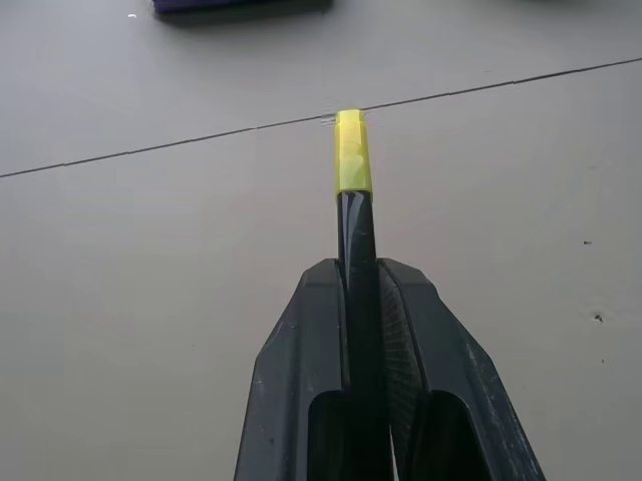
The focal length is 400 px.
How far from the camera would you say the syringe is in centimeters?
no syringe in this image

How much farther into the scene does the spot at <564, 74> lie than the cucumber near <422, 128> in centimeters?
no cucumber in view

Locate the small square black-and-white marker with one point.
not in the image

